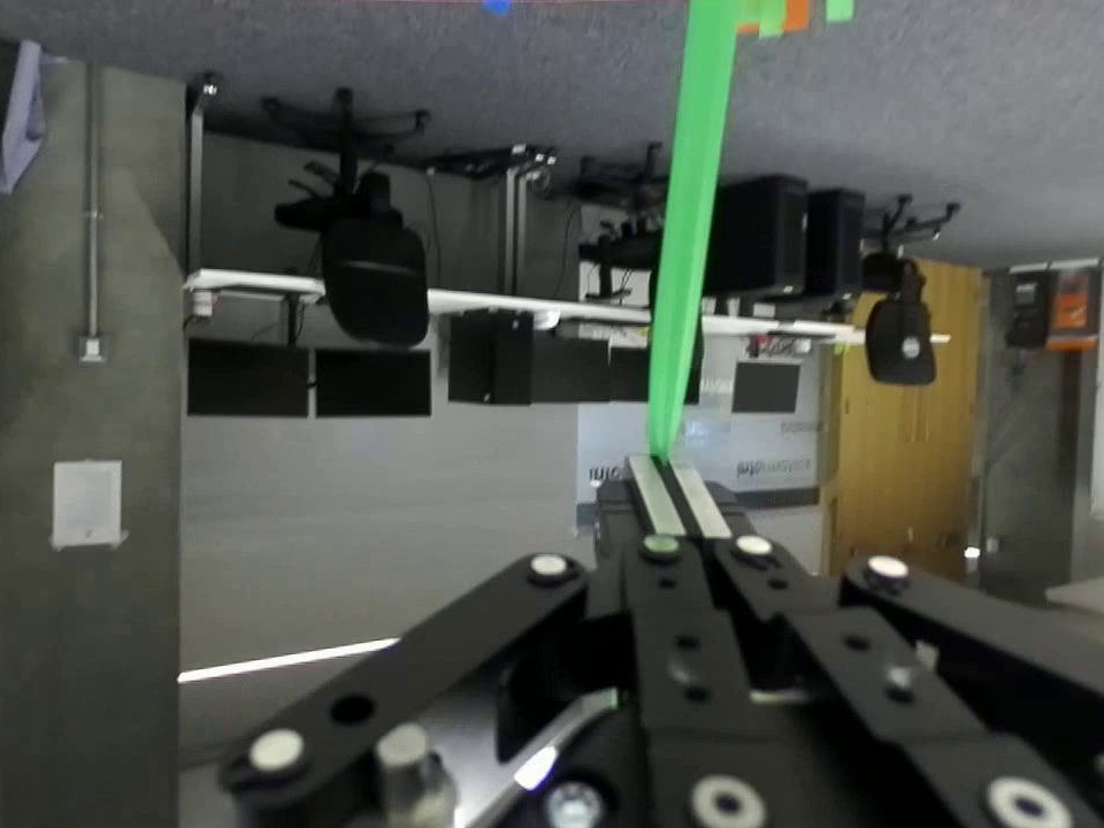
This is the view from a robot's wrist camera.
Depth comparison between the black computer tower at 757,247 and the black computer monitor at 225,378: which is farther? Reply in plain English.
Of the pair the black computer tower at 757,247 and the black computer monitor at 225,378, the one farther out is the black computer tower.
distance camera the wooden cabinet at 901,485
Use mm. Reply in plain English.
The camera's distance to the wooden cabinet at 901,485 comes out to 5729 mm.
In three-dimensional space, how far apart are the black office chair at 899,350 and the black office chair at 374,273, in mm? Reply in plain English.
Going straight from the black office chair at 899,350 to the black office chair at 374,273 covers 2967 mm.
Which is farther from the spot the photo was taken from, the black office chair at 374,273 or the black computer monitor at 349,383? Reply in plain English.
Out of the black office chair at 374,273 and the black computer monitor at 349,383, the one further from the camera is the black computer monitor.
